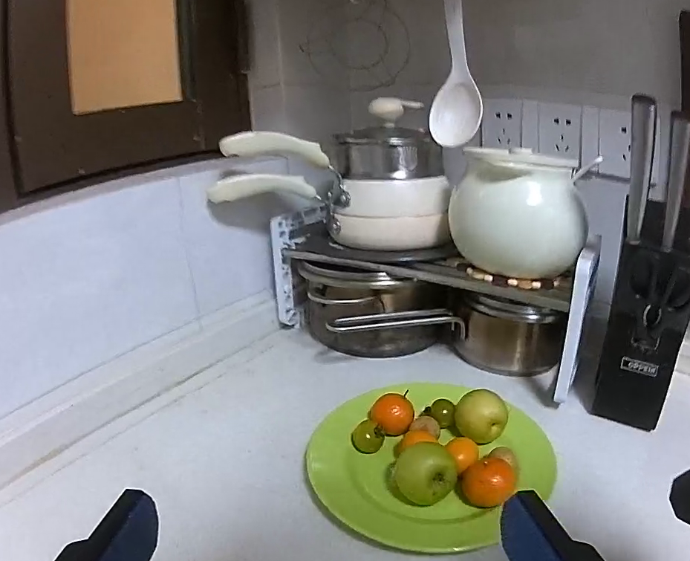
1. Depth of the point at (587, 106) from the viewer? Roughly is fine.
approximately 52 centimetres
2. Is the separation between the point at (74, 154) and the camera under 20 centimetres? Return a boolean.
false
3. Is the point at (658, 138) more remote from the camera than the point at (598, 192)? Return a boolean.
false
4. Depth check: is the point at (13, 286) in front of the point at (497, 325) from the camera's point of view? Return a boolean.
true
